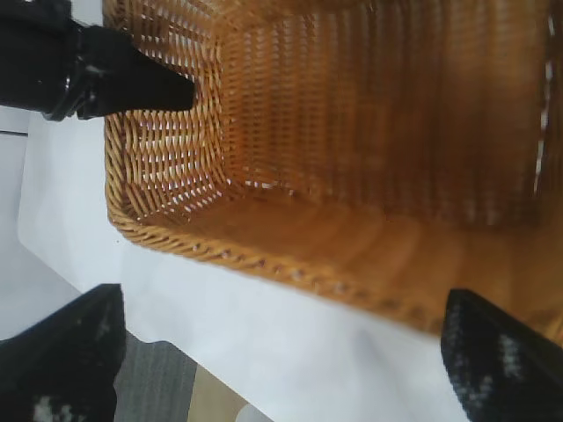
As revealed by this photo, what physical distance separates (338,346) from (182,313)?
0.616 ft

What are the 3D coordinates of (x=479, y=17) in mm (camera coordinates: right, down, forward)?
(101, -96, 236)

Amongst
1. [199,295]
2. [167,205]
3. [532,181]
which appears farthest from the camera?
[199,295]

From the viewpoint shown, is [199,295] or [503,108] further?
[199,295]

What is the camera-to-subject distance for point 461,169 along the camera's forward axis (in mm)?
249

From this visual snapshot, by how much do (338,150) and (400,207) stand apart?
0.06 metres

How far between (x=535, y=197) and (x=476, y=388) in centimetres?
15.3

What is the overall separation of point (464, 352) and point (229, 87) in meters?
0.28

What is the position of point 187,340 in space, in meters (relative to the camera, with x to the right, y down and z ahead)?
(-0.100, 0.141, 0.457)

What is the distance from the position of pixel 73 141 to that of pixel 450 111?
1.700 feet

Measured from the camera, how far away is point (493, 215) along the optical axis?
238mm

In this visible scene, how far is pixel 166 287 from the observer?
480 mm

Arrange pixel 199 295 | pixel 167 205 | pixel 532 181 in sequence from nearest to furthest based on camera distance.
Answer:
pixel 532 181 < pixel 167 205 < pixel 199 295

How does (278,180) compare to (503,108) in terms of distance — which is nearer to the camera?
(503,108)

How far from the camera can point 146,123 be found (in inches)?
11.78

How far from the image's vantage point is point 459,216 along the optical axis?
248mm

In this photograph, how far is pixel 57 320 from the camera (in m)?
0.10

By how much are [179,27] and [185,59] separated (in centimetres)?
2.1

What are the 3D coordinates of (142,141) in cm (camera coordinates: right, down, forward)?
(-9.5, -4.0, 29.9)

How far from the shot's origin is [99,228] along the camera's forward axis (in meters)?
0.57

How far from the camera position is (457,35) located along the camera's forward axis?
24.4cm

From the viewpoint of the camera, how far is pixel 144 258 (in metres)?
0.51

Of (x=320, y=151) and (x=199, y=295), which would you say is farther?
(x=199, y=295)
